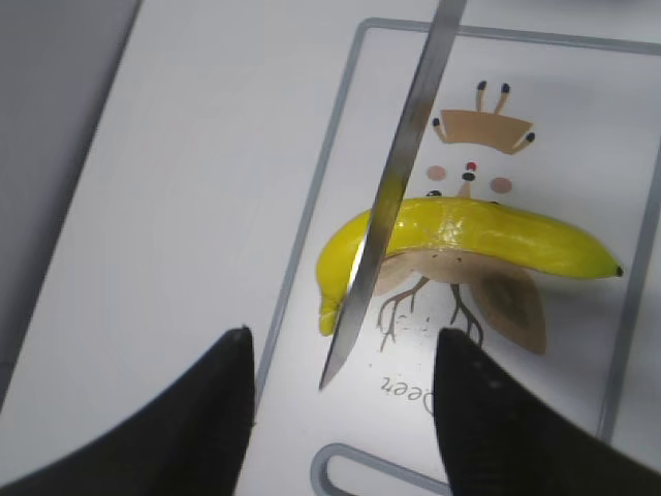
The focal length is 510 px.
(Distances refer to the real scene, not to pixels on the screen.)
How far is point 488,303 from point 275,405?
16.3 centimetres

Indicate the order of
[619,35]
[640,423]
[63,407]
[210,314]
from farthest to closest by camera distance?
[63,407]
[210,314]
[619,35]
[640,423]

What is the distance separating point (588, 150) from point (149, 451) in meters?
0.32

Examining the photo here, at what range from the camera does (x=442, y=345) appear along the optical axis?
4.37 inches

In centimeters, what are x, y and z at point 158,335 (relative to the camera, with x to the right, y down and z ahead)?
(-13.7, 8.0, 40.0)

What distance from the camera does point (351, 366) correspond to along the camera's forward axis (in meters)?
0.34

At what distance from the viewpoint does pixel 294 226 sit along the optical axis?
0.37 meters

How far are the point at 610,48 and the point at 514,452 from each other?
32.1 cm

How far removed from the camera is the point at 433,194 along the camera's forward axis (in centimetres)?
34.0

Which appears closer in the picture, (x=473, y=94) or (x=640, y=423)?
(x=640, y=423)

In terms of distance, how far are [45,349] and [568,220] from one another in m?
0.42

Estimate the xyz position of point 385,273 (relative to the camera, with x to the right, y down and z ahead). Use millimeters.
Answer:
(36, 28, 344)

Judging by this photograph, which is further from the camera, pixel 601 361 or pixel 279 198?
pixel 279 198

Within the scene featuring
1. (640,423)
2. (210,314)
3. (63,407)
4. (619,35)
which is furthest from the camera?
(63,407)

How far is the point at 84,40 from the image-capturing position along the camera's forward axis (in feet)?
1.43

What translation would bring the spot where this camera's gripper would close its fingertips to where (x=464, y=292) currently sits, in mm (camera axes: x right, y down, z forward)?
(82, 6, 206)

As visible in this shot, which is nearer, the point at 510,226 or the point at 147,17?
the point at 510,226

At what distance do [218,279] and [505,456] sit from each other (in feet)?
1.09

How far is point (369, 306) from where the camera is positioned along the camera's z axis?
13.51 inches

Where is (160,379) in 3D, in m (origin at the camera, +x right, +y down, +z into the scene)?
(-0.133, 0.114, 0.395)

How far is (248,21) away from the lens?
0.41 metres

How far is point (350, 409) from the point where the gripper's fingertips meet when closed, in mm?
237

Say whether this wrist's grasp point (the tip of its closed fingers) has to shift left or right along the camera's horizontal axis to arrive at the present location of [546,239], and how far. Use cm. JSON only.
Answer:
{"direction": "right", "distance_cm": 11.9}

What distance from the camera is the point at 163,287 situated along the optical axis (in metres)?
0.40

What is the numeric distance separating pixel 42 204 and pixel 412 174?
324 millimetres

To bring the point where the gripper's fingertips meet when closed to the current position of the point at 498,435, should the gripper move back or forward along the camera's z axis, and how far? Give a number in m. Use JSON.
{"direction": "back", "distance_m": 0.041}

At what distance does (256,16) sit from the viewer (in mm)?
405
